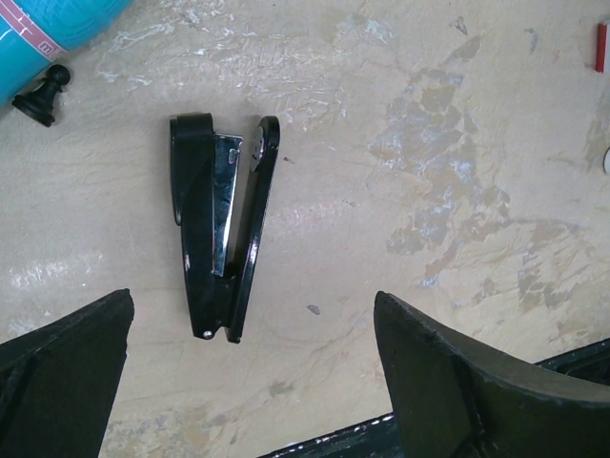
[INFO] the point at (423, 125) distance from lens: 31.8 centimetres
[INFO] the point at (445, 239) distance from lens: 36.4 centimetres
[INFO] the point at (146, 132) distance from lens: 24.3 centimetres
